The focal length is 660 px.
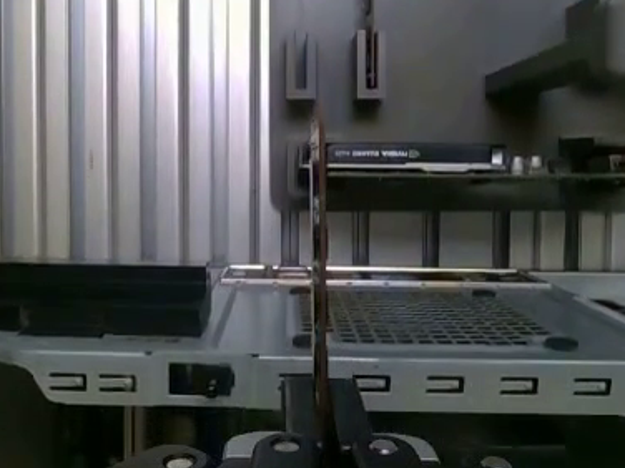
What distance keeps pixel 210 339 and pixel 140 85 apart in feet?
0.623

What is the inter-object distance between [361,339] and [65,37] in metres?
0.242

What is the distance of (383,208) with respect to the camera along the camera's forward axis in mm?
364

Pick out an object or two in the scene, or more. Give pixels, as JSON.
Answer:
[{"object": "stick", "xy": [318, 289]}]

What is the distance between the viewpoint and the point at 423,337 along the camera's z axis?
22.4 centimetres

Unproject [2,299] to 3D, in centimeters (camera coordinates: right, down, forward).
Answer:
(-10.4, 2.2, 21.4)

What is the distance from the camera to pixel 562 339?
8.79 inches

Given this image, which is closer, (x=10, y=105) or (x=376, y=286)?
(x=376, y=286)

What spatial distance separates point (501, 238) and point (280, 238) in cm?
12.2

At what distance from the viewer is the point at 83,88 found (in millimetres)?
349

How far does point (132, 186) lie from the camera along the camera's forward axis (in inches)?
14.00

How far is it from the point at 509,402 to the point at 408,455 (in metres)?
0.095

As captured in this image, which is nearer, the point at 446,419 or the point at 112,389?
the point at 112,389

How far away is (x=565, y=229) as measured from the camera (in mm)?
372

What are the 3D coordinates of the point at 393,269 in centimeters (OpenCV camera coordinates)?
(4.3, 1.9, 36.2)

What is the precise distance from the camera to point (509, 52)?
1.160ft

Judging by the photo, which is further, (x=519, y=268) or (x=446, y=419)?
(x=519, y=268)

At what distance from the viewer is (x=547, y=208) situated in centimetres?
37.0
